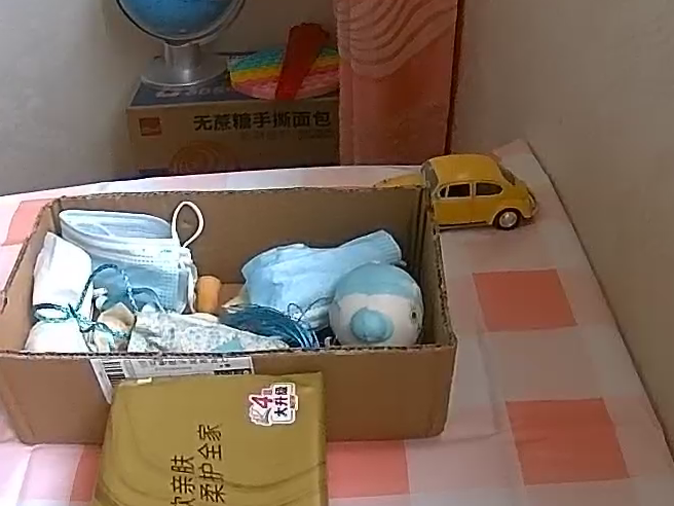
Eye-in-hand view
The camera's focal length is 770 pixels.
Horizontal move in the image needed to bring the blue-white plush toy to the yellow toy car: right.
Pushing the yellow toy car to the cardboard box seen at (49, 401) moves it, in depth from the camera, closer
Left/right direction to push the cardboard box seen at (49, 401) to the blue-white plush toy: right.
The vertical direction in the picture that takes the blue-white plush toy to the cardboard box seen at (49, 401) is down.
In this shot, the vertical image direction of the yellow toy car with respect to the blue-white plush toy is up.
